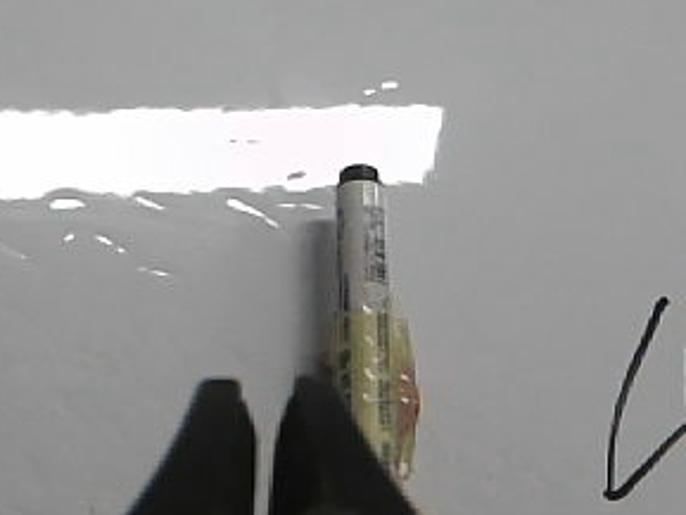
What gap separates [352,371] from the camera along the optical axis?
34.5 centimetres

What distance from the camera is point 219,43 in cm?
39.2

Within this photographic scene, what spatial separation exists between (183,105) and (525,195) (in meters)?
0.126

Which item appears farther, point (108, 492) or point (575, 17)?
point (575, 17)

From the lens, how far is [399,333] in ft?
1.188

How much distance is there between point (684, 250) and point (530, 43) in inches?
3.69

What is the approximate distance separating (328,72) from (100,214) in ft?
0.328

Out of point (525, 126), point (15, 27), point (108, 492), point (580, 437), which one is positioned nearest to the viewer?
point (108, 492)

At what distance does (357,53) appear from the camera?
1.353ft

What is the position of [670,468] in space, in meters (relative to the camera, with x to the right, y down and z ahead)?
(0.106, 0.068, 0.402)

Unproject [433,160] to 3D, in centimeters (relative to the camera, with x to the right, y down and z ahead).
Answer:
(3.1, -3.4, 40.9)

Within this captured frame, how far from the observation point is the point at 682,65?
46.7cm

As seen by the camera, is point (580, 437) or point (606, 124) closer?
point (580, 437)

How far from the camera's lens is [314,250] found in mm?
380

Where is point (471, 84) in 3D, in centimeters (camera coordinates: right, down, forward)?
(4.7, -6.3, 42.7)

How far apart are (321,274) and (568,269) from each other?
9.3cm

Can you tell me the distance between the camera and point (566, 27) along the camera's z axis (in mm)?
453

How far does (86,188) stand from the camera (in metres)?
0.356

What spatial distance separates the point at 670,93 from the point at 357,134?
0.137m

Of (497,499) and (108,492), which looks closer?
(108,492)

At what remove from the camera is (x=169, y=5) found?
39.0cm

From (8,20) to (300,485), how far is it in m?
0.304

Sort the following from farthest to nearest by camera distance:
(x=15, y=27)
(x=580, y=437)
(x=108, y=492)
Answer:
(x=580, y=437) > (x=15, y=27) > (x=108, y=492)
